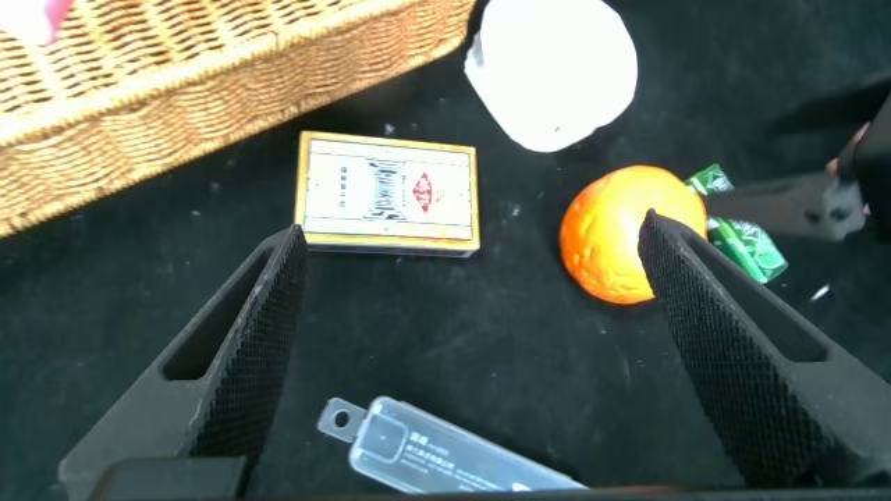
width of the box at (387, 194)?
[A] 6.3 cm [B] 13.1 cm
A

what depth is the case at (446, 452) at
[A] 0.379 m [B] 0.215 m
B

